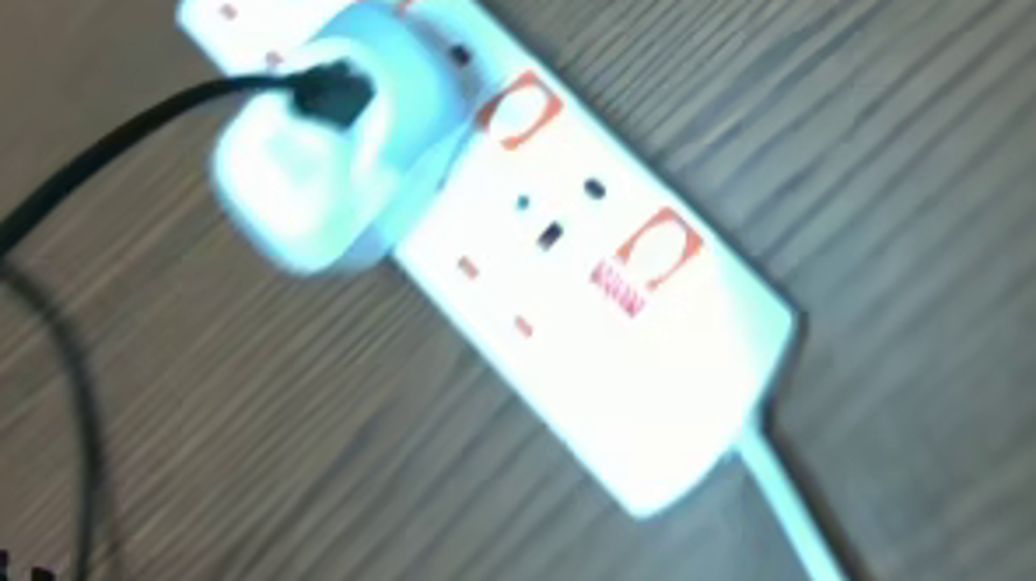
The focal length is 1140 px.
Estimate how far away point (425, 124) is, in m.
0.291
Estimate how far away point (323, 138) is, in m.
0.293
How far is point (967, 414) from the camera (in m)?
0.300
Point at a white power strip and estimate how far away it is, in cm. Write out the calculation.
Location: (624, 320)
Edge pixels: (402, 269), (576, 95)
Apparent size = √((576 - 402)² + (269 - 95)²) = 246 px
Actual size ≈ 6.8 cm
Distance from the camera = focal length × actual size / apparent size = 1140 × 6.8 / 246 = 31.5 cm
